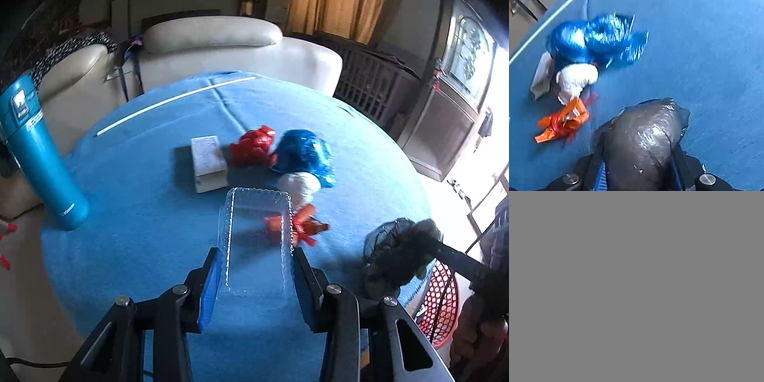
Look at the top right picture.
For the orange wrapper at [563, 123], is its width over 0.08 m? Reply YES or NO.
NO
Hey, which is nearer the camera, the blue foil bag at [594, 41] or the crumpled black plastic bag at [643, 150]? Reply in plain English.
The crumpled black plastic bag is closer.
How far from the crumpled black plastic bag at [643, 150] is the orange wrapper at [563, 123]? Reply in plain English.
Somewhere around 0.177 m.
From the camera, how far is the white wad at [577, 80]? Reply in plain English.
Estimated at 0.247 m.
